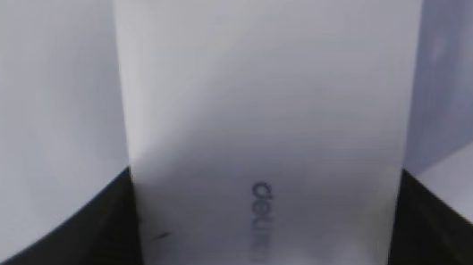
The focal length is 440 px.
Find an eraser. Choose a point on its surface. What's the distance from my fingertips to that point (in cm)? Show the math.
Where the fingertips would meet: at (262, 189), depth ≈ 12.1 cm
Eraser: at (265, 61), depth ≈ 9.5 cm
Forward = object depth − fingertip depth = 9.5 − 12.1 = -2.6 cm
Right of the fingertips ≈ 0.1 cm
Down from the fingertips ≈ -3.3 cm
Distance = √(forward² + right² + down²) = √((-2.6)² + 0.1² + (-3.3)²) = 4.2 cm
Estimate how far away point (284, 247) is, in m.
0.11
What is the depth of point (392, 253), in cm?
10.2
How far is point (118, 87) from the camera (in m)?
0.12
